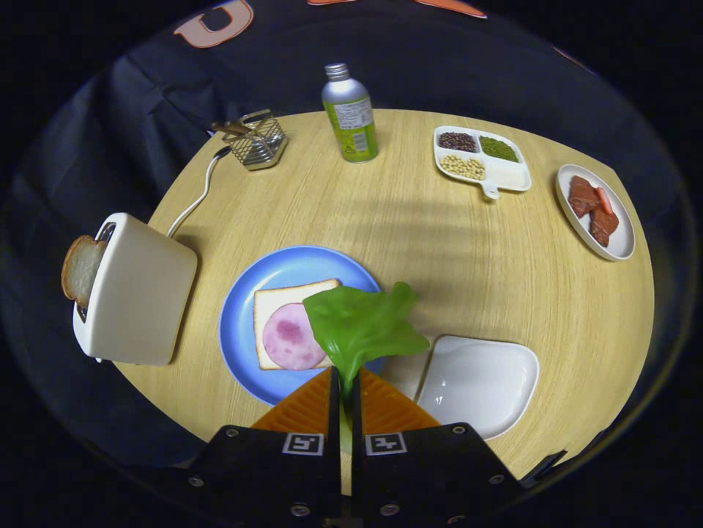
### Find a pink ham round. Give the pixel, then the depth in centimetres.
(288, 336), 23.4 centimeters

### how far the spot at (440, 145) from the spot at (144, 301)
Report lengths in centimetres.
approximately 52.6 centimeters

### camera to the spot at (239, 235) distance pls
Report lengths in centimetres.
approximately 35.0 centimeters

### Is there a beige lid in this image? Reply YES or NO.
NO

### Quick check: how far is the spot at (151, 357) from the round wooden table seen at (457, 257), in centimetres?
approximately 45.5 centimeters

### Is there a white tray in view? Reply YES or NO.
YES

